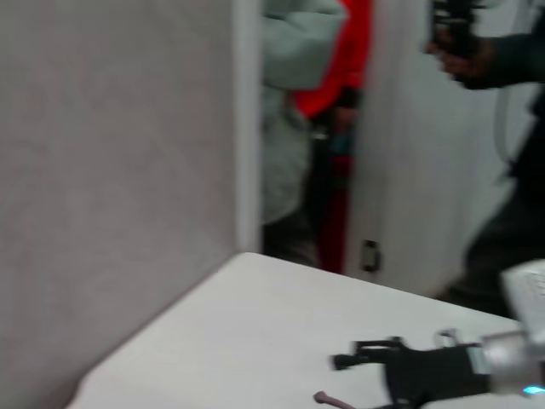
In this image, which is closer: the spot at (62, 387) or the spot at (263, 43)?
spot at (62, 387)

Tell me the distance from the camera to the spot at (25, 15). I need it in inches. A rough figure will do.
19

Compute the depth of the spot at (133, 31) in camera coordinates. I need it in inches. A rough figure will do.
24

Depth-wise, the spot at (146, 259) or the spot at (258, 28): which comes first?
spot at (146, 259)

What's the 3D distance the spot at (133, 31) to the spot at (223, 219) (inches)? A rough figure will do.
14

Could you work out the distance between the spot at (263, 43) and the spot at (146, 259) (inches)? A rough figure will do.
18

